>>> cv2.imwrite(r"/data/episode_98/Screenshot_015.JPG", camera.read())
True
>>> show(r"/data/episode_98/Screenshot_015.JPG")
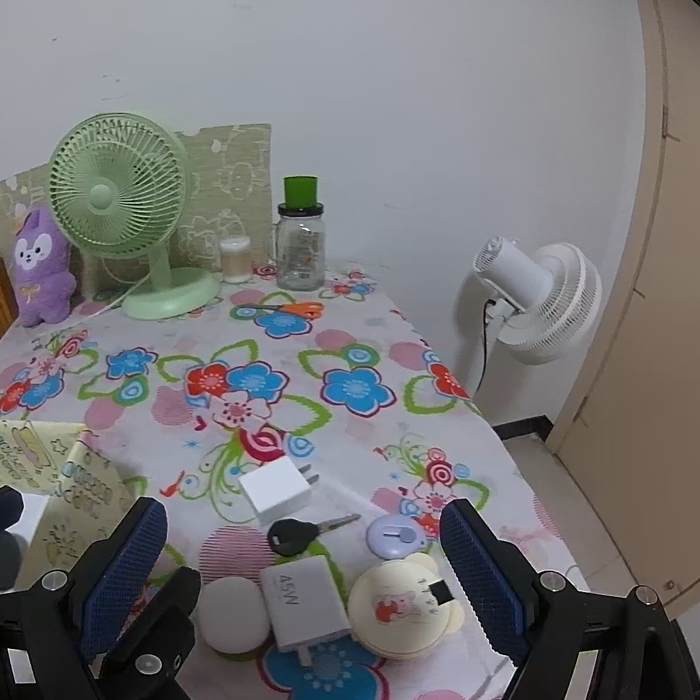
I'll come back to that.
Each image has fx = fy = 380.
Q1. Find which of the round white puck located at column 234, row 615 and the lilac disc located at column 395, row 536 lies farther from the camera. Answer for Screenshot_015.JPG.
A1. lilac disc

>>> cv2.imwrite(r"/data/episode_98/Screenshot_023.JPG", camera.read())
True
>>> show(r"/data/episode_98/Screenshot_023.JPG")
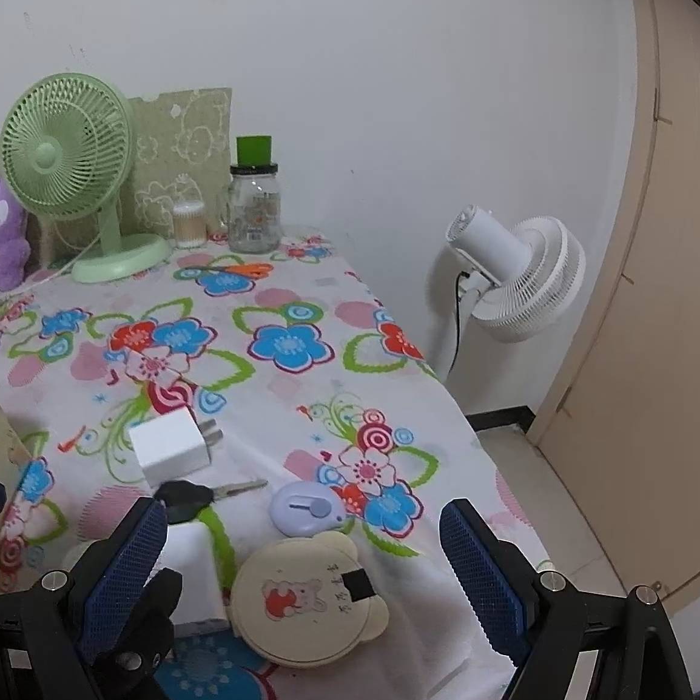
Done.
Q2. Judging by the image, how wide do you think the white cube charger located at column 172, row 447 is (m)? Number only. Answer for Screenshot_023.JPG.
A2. 0.043

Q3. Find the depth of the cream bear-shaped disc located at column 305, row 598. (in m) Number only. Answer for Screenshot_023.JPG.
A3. 0.172

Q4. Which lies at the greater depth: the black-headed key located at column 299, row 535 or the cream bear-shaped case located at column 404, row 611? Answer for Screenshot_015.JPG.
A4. black-headed key

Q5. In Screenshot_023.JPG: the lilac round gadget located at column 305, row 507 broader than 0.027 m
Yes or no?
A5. yes

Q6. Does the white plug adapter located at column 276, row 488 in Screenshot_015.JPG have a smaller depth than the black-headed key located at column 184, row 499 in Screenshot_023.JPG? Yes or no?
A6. no

